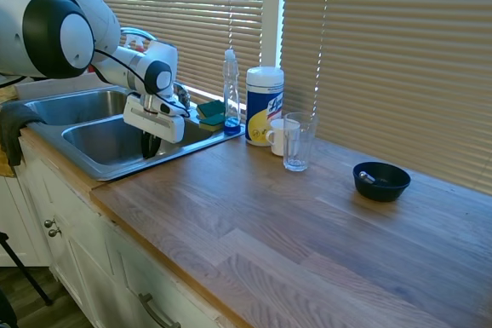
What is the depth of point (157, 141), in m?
0.999
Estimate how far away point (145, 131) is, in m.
0.995
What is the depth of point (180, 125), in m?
0.939
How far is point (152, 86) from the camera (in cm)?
81.4
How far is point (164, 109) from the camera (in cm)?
91.1
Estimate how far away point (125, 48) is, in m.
0.819
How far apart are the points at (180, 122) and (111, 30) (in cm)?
36.9
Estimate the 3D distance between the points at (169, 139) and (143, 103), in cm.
11.9
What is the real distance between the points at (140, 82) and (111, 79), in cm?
8.4
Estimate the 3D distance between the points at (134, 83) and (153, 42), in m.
0.131
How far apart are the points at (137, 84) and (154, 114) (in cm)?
13.9
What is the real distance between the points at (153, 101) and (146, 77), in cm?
11.9
